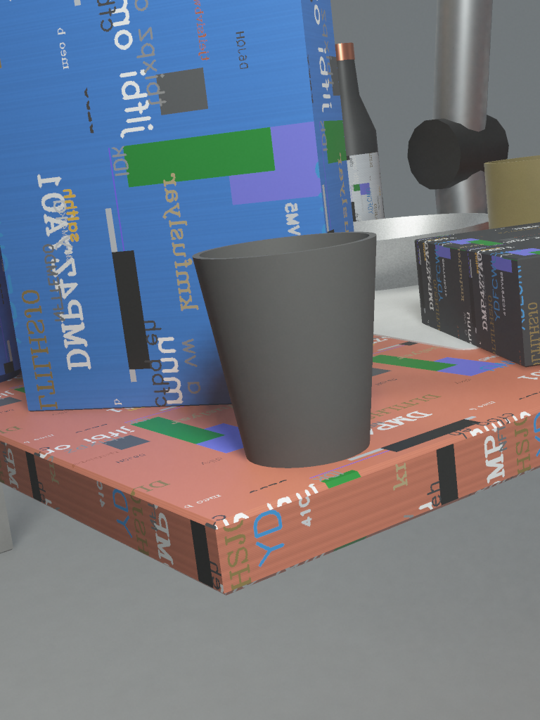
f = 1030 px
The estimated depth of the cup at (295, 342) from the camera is 41.2 cm.
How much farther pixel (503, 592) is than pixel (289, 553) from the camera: 185.0 cm.
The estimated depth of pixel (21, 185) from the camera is 56.3 cm.
